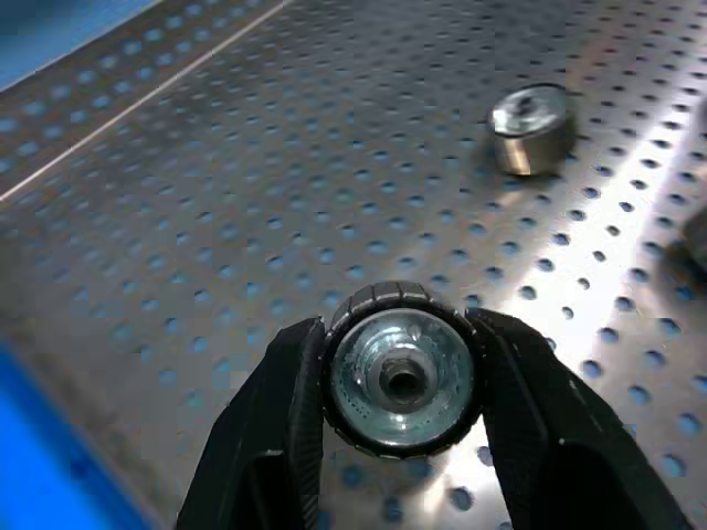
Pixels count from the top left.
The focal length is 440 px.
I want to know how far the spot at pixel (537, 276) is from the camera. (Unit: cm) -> It's about 17.3 centimeters away.
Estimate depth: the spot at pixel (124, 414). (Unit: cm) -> It's about 16.2 centimeters away.
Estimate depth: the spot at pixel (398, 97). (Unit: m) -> About 0.253 meters from the camera.
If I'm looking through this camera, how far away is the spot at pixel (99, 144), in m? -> I'd say 0.269 meters.
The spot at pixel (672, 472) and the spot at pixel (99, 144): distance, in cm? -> Just about 32.4 centimeters.
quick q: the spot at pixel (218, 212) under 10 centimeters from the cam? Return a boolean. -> false
